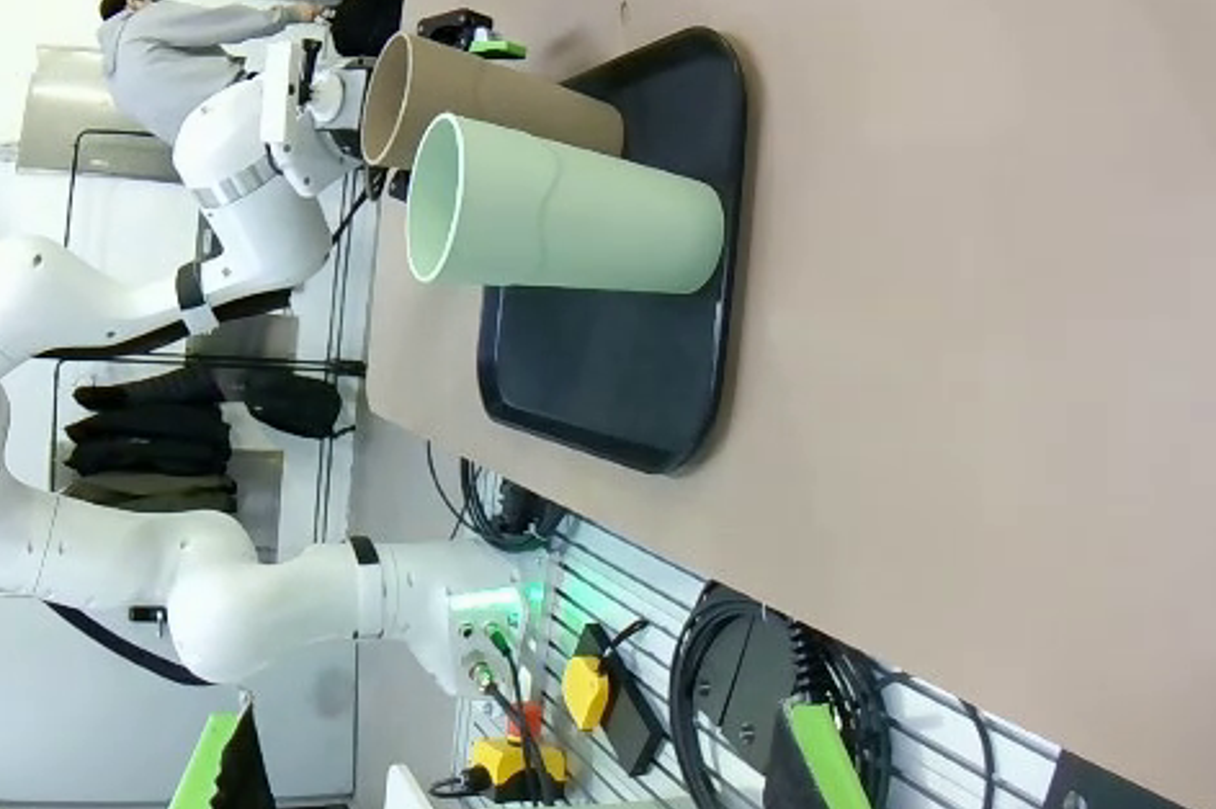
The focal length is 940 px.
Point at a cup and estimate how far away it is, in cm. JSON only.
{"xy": [508, 204], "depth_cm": 43.3}
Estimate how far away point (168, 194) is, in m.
4.041
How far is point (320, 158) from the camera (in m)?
0.712
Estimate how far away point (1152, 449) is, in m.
0.261
